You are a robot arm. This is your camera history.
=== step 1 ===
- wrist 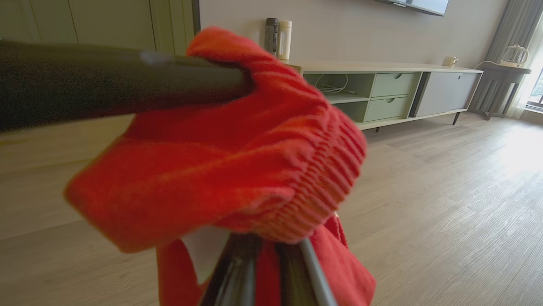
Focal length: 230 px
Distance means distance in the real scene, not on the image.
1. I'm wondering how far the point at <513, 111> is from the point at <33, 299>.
The distance is about 12.8 feet.
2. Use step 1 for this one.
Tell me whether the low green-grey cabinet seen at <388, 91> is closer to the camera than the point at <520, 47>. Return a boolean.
true
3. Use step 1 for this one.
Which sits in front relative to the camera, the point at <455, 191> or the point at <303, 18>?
Should be the point at <455, 191>.
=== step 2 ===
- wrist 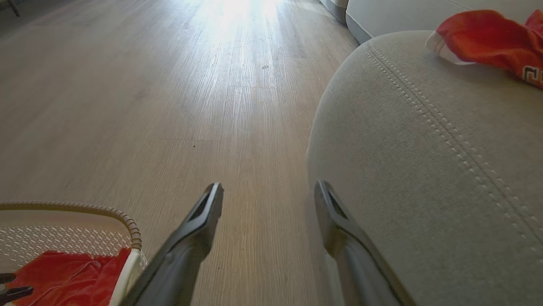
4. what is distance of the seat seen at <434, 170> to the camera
Maybe 0.5 feet.
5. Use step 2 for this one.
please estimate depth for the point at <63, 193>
Maybe 1.6 feet.
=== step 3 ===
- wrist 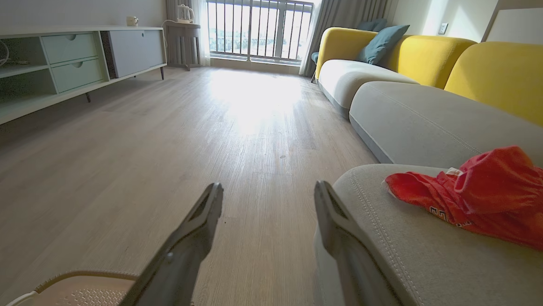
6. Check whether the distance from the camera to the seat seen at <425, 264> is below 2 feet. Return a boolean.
true
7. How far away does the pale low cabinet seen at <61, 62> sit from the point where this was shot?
That's 3.9 feet.
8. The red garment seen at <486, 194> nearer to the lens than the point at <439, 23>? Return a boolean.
true
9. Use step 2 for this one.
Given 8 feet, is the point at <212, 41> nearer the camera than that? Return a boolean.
true
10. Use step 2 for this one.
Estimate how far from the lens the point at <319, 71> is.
Estimated at 3.2 feet.
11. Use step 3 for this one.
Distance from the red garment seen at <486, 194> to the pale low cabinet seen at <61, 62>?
They're about 5.7 feet apart.
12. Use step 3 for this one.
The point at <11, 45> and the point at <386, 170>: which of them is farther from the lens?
The point at <11, 45>, it's more distant.
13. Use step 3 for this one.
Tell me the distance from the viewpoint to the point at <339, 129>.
Approximately 5.2 feet.
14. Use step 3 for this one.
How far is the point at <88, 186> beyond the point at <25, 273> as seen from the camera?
About 1.0 feet further away.
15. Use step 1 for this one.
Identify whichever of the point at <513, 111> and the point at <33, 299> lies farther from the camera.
The point at <513, 111> is the more distant one.
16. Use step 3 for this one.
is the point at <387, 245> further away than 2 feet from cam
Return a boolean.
false
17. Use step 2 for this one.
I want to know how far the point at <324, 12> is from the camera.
Somewhere near 5.3 feet.
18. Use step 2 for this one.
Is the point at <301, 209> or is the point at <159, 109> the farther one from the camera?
The point at <159, 109> is farther.
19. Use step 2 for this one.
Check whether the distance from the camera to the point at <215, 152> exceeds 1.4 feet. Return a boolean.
true
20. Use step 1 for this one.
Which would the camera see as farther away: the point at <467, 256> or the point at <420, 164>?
The point at <420, 164> is the more distant one.
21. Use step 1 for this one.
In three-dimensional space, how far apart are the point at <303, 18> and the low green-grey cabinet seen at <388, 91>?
It's about 2.2 feet.
